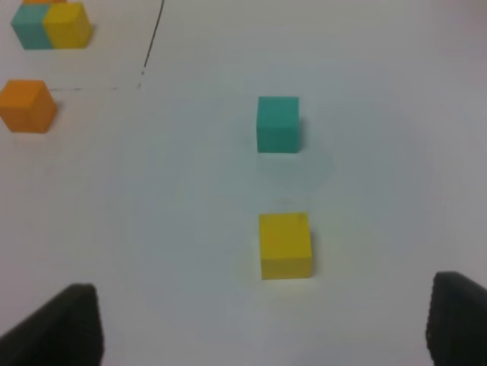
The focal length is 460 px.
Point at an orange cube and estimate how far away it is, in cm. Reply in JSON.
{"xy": [27, 105], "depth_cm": 45.6}
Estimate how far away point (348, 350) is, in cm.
33.5
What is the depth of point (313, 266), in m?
0.378
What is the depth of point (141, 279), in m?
0.379
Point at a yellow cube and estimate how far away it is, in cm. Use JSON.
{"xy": [285, 244], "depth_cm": 35.6}
